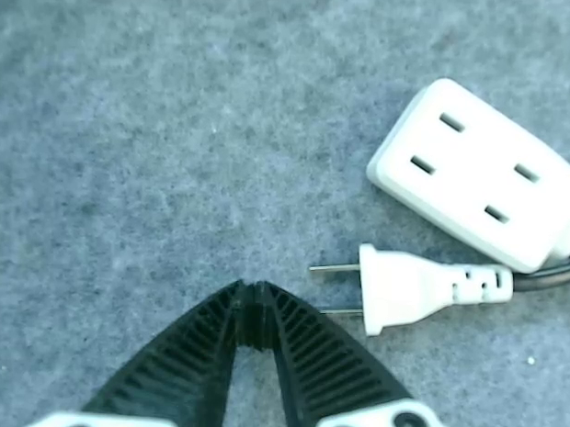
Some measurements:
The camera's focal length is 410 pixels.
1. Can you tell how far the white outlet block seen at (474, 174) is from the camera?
0.100 m.
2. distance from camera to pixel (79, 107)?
0.123 m.
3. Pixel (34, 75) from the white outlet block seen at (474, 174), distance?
0.126 m.
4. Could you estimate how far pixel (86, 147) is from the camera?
0.123 m.
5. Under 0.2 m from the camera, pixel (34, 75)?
Yes.
